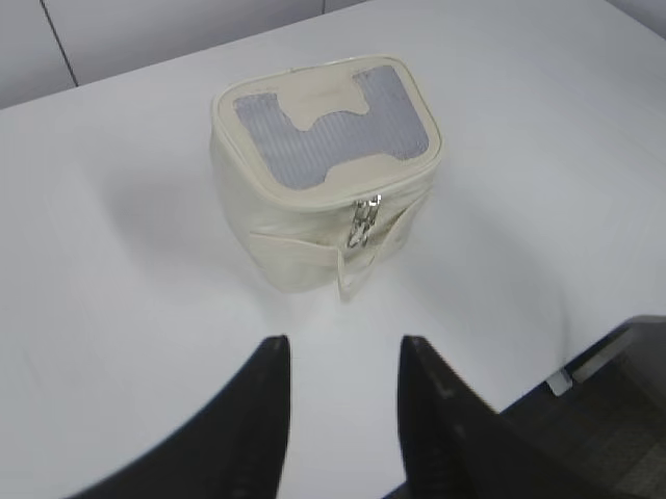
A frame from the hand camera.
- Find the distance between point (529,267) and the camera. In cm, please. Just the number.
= 51.6
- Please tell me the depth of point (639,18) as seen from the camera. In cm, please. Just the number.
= 80.8
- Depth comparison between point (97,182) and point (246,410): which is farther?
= point (97,182)
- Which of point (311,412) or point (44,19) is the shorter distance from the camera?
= point (311,412)
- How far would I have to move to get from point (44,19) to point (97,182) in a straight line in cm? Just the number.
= 19.7
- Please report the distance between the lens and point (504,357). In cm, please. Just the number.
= 45.9
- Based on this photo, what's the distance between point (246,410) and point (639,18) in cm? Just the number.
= 94.9
